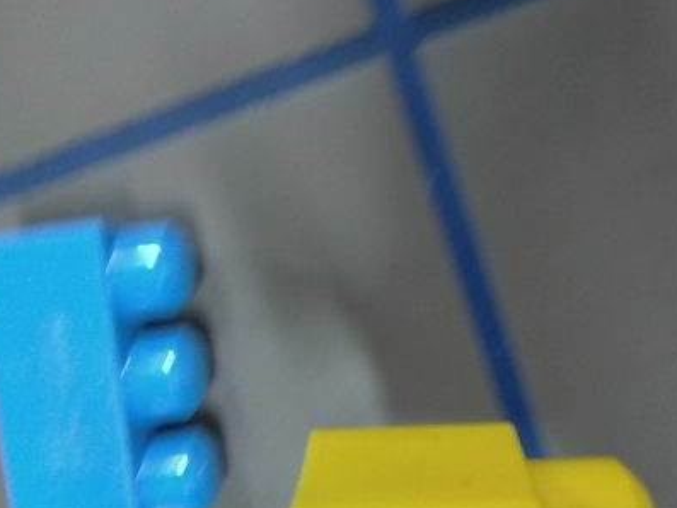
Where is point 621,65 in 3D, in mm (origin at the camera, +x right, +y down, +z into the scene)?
(94, -63, 257)

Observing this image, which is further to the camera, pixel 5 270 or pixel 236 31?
pixel 236 31

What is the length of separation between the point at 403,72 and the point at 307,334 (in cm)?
9.4

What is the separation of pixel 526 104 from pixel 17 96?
0.170m

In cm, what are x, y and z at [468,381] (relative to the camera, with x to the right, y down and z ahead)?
(4.4, 4.3, 26.6)

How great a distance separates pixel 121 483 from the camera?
0.250 meters

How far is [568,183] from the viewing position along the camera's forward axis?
0.260 metres

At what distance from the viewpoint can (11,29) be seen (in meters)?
0.277

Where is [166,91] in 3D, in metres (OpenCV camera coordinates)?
(-0.057, -0.054, 0.273)

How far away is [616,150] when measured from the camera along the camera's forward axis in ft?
0.847

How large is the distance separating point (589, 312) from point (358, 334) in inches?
3.10

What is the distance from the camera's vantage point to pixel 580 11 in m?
0.257

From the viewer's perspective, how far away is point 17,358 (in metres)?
0.249

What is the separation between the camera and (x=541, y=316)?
0.863 ft

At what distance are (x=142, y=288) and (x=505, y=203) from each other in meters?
0.120

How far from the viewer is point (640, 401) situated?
26.1 cm

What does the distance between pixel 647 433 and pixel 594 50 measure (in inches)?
5.17

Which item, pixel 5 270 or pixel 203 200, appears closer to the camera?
pixel 5 270

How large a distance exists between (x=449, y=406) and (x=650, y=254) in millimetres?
86

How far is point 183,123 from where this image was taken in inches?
10.72
